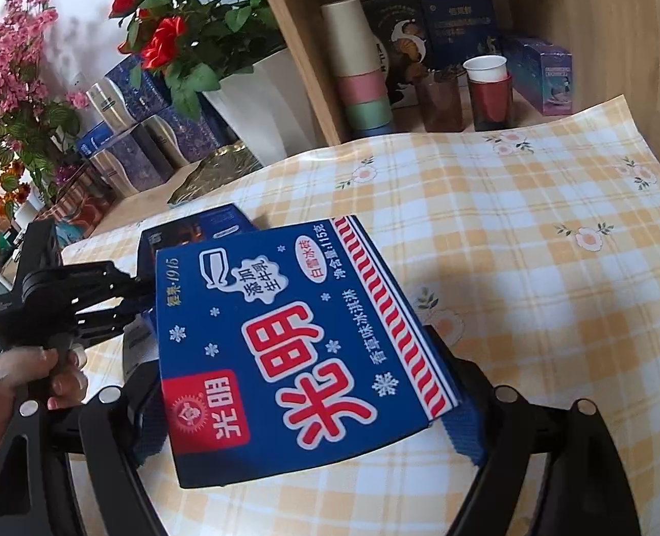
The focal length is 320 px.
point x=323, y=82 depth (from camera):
35cm.
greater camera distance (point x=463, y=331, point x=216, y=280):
Point x=463, y=331.
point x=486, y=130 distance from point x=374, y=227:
26cm.
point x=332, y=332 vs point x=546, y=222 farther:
Point x=546, y=222.
